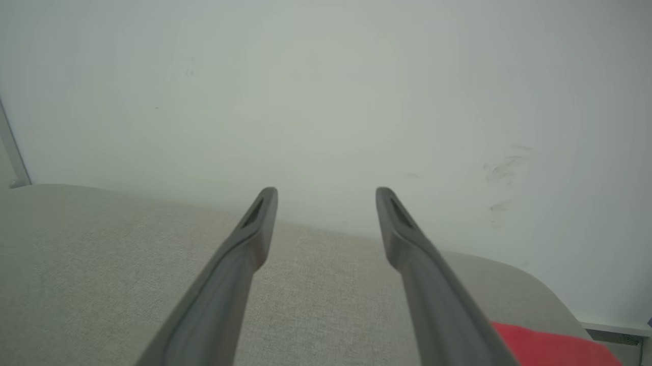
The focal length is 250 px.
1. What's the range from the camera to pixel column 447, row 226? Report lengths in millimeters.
Approx. 596 millimeters
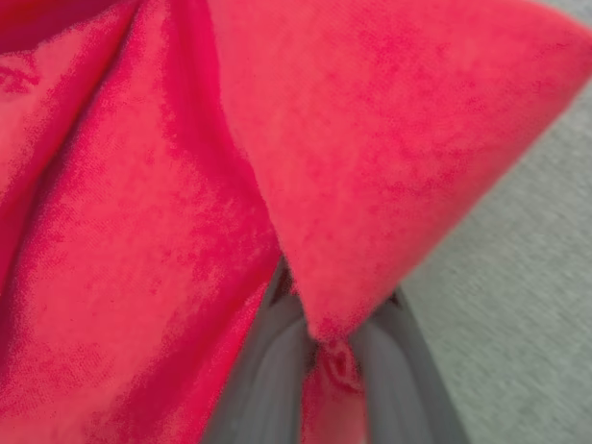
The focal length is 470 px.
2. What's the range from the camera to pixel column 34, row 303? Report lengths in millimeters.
Approx. 147 millimeters
